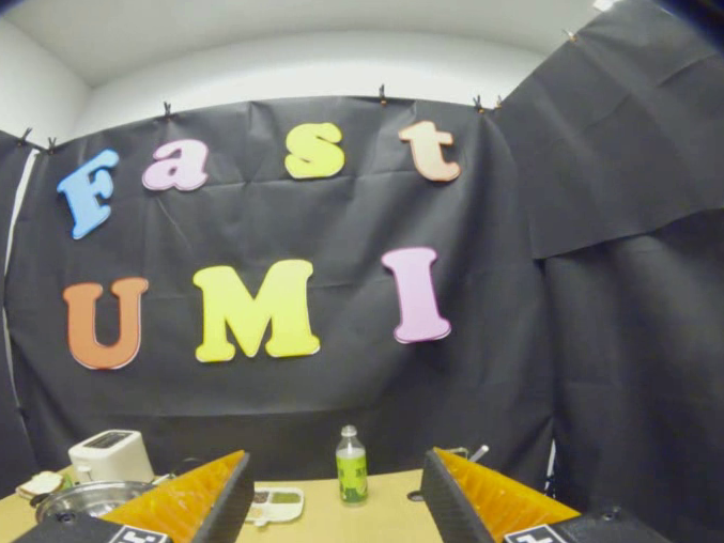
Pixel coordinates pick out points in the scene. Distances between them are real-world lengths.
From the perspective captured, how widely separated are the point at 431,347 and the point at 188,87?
4.735 feet

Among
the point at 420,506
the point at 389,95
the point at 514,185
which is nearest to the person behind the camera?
the point at 420,506

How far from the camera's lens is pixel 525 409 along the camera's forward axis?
2.991ft

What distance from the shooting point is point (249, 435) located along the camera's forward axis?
2.691 feet

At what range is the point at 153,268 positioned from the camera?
0.89 m

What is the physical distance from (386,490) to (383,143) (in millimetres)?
1155

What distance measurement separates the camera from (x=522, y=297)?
1.00 m

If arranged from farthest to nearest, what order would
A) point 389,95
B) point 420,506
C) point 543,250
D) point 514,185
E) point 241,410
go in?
point 389,95, point 514,185, point 543,250, point 241,410, point 420,506

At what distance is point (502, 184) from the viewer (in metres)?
1.10

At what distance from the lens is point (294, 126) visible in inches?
42.64

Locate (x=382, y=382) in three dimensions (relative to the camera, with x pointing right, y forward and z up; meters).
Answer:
(0.061, 0.913, -0.348)

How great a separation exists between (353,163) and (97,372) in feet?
3.51

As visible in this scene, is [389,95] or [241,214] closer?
[241,214]

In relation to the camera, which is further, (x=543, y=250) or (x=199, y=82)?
(x=199, y=82)

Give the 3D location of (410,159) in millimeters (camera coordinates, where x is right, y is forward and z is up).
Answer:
(163, 1090, 427)

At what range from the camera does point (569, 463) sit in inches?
30.21

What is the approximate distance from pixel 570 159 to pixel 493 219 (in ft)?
1.17

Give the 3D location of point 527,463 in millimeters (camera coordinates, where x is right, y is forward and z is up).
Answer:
(570, 867, -678)

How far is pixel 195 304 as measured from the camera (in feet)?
2.95

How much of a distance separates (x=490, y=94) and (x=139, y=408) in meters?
1.93

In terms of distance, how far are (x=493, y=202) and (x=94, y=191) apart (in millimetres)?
1311

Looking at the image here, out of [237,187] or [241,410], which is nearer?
[241,410]

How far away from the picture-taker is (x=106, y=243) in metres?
0.84
